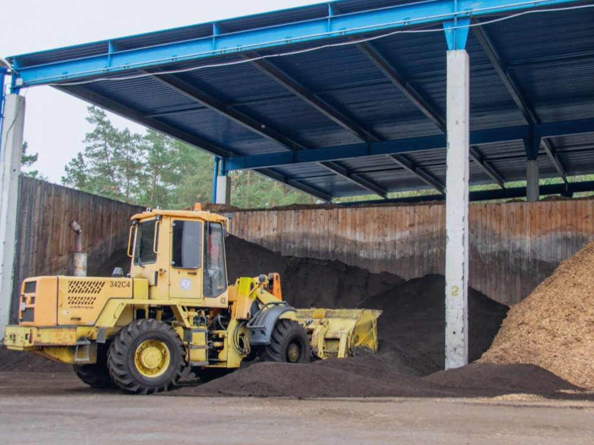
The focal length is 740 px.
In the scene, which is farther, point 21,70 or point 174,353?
point 21,70

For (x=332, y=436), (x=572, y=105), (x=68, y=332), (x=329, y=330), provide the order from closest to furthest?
(x=332, y=436)
(x=68, y=332)
(x=329, y=330)
(x=572, y=105)

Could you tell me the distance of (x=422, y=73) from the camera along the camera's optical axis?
18721 mm

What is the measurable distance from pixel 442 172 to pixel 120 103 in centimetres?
1394

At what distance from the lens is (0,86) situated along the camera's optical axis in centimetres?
1869

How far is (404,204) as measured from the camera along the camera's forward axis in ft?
69.7

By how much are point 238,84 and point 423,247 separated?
6721mm

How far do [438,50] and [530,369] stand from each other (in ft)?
27.1

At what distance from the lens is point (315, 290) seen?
66.6ft

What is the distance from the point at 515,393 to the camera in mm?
10934

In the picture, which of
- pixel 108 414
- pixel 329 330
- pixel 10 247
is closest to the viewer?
pixel 108 414

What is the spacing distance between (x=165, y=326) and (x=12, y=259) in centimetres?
804

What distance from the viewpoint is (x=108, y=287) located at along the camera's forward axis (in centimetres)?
1160

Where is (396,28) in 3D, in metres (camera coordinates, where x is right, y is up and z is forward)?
(2.07, 4.02, 15.17)

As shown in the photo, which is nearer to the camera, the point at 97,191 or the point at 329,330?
the point at 329,330

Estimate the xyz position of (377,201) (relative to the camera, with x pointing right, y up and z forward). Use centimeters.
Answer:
(364, 96, 3311)

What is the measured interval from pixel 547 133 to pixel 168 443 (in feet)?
61.2

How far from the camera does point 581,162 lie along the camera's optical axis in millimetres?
28058

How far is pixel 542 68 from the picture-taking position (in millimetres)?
18366

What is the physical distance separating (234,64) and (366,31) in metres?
4.48

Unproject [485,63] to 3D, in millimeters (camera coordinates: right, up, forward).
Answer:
(4670, 3936, 18084)

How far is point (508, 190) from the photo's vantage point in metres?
31.3

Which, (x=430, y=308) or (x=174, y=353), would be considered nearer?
(x=174, y=353)
